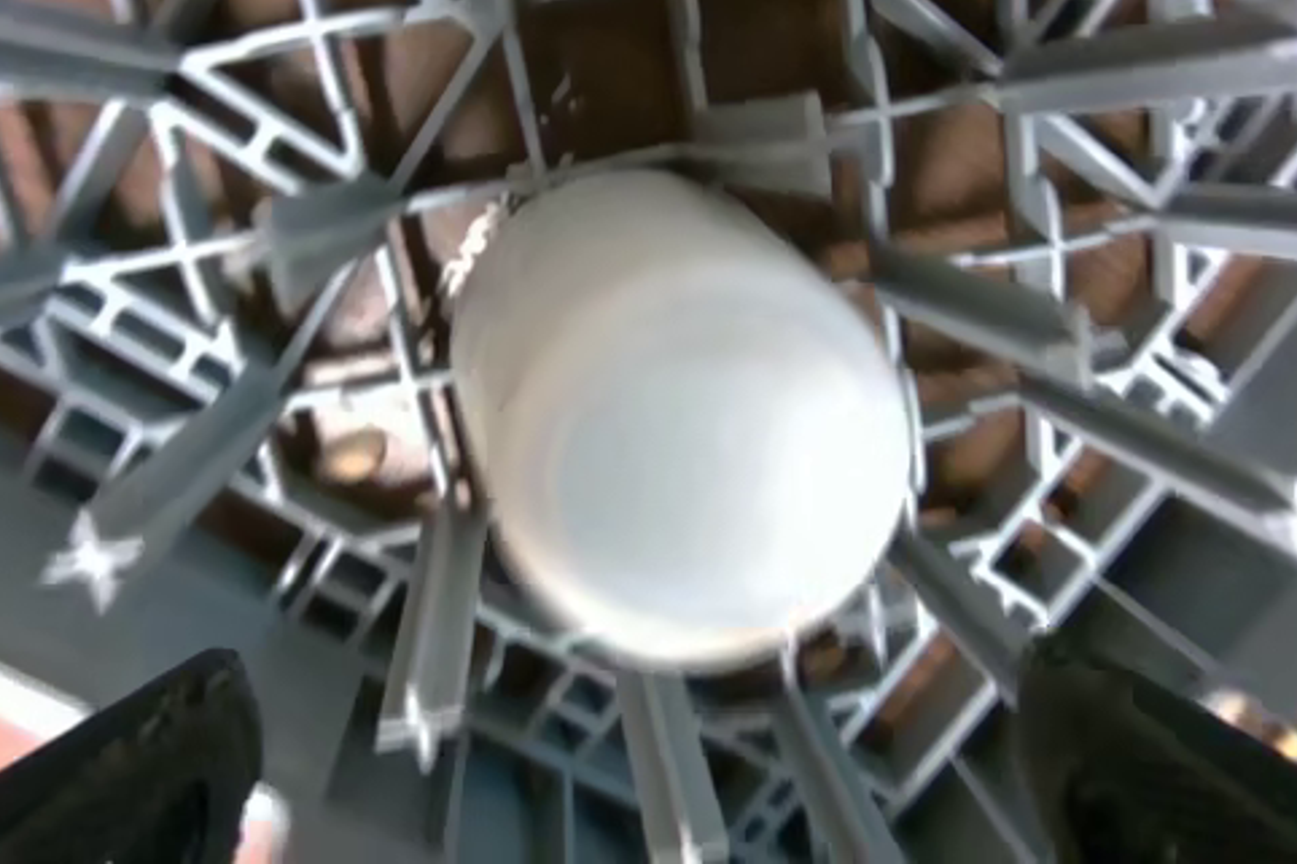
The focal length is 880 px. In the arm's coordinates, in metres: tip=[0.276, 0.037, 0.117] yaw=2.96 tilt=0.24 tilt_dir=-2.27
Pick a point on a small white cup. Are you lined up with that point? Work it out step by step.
Small white cup: at (682, 421)
Going straight down, the gripper lands at: (597, 604)
Offset right in the image ≈ 0.011 m
Offset up in the image ≈ 0.023 m
Image right, in the arm's axes = (cos(yaw), sin(yaw)) = (cos(2.96), sin(2.96)) = (-0.984, 0.181)
Image up, in the arm's axes = (-sin(yaw), cos(yaw)) = (-0.181, -0.984)
Move = offset right × image right + offset up × image up = 0.011 × (-0.984, 0.181) + 0.023 × (-0.181, -0.984) = (-0.015, -0.021) m
Target = tip + move = (0.276, 0.037) + (-0.015, -0.021) = (0.261, 0.016) m
Length of the move = √((-0.015)² + (-0.021)²) = 0.026 m
Lined up (within 0.02 m)? 0.026 ≥ 0.02, so no
